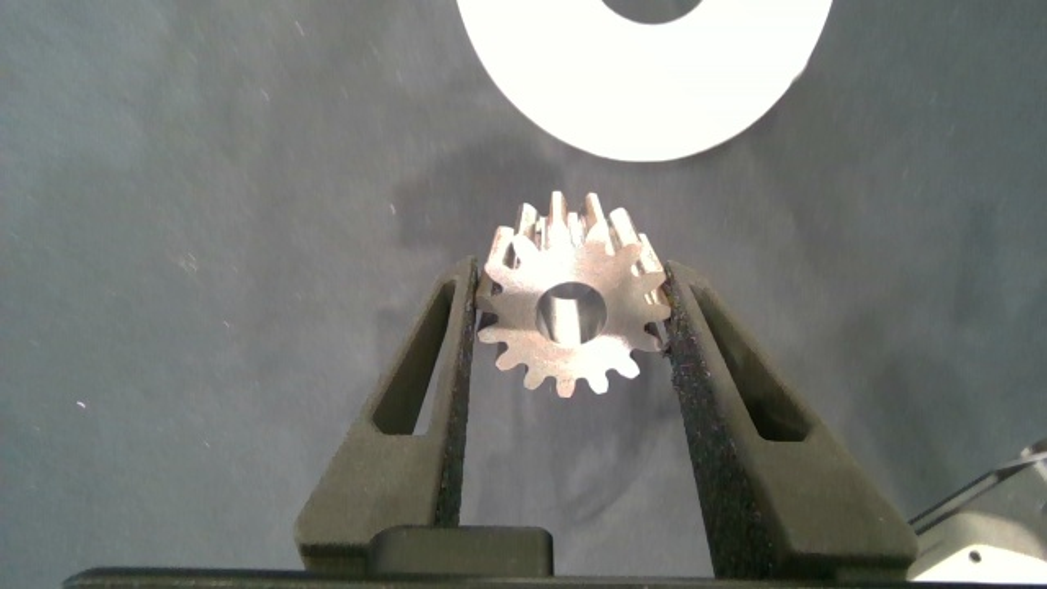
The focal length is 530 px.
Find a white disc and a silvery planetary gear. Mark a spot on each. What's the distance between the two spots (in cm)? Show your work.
White disc: at (637, 82), depth: about 19.2 cm
Silvery planetary gear: at (570, 314), depth: about 12.5 cm
Gap across the image: about 8.7 cm
Depth gap = 19.2 - 12.5 = 6.7 cm
Distance = sqrt(gap across the image^2 + depth gap^2) = sqrt(8.7^2 + 6.7^2) = 11.0 cm
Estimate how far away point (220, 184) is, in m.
0.19
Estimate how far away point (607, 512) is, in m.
0.24
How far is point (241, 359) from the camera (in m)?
0.20
